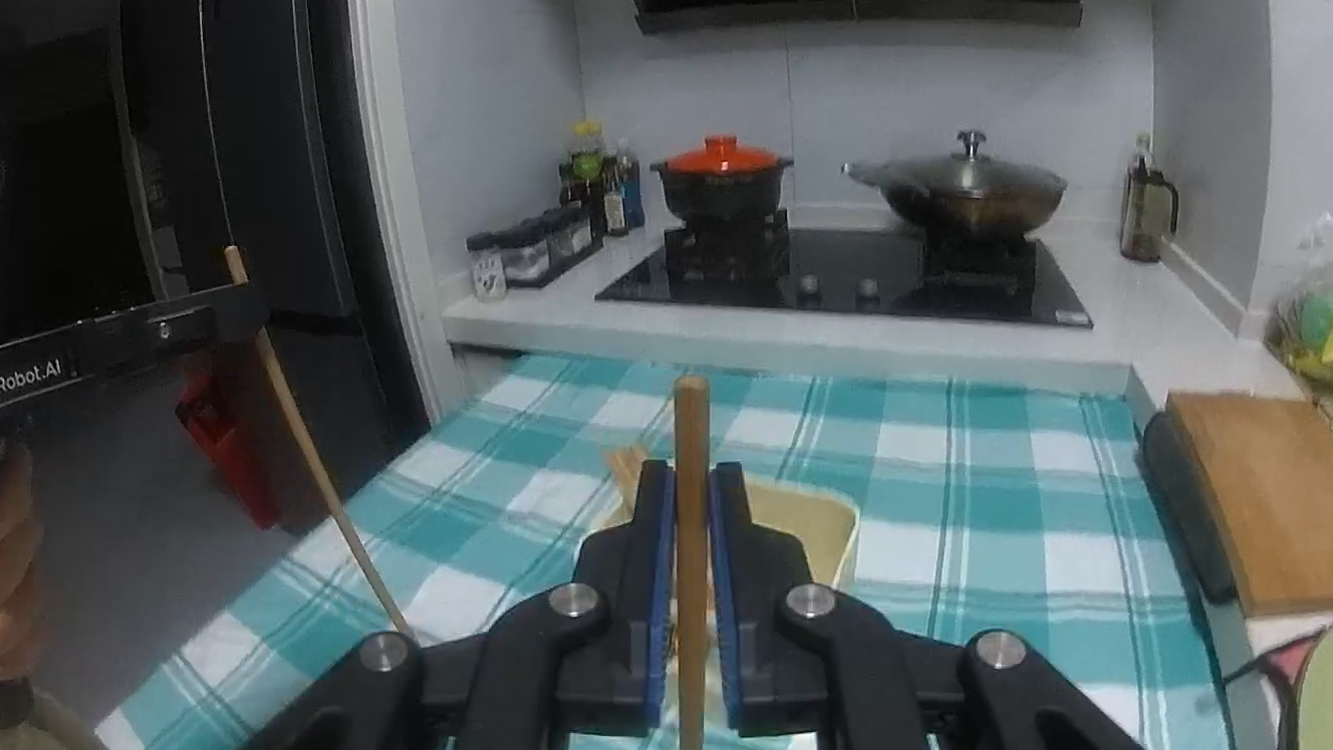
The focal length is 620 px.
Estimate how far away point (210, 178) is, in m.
1.05
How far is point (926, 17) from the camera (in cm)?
103.9
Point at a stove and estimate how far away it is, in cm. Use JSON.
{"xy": [761, 265], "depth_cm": 100.5}
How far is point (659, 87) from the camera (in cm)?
128.5
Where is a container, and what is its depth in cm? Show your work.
Pixel: (488, 274)
Edge pixels: (481, 233), (493, 300)
Size in pixels = sqrt((493 - 481)^2 + (300 - 233)^2) = 68 px
True size: about 11.3 cm
Distance from the camera = focal length * true size / size in pixels = 620 * 11.3 / 68 = 103.0 cm
